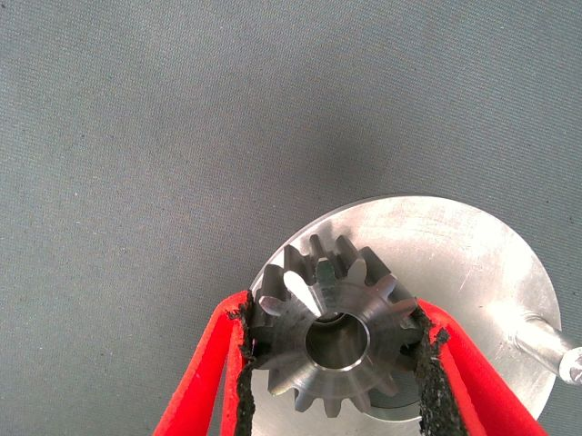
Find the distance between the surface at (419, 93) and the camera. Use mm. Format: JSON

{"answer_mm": 129}

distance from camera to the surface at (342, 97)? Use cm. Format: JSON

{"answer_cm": 12.7}

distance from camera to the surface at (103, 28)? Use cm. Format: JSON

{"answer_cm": 11.6}

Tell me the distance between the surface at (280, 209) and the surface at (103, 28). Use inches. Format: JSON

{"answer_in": 3.3}

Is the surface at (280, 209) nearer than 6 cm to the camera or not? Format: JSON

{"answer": false}

